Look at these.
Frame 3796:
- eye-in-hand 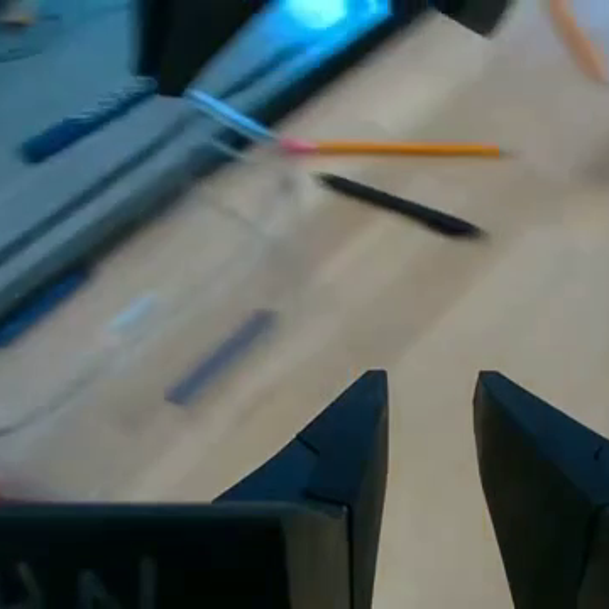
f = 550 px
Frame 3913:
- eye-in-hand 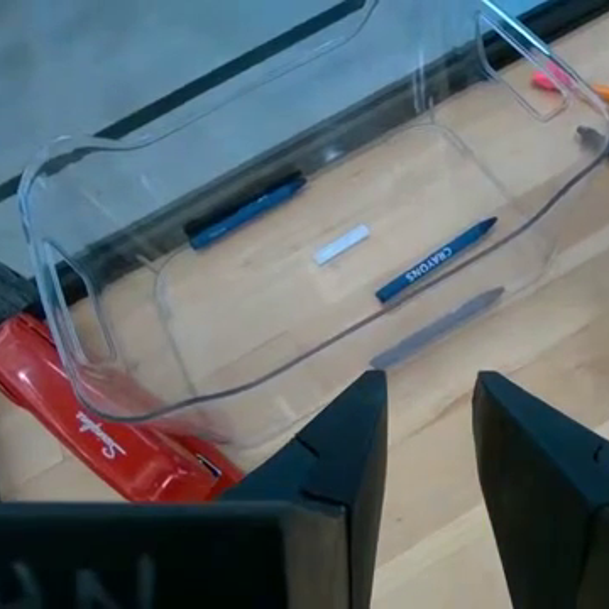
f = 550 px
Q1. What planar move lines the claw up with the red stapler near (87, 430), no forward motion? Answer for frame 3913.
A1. 14.8 cm to the left, then 8.6 cm down

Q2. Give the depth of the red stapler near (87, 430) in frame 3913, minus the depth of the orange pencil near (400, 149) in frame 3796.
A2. -20.2 cm

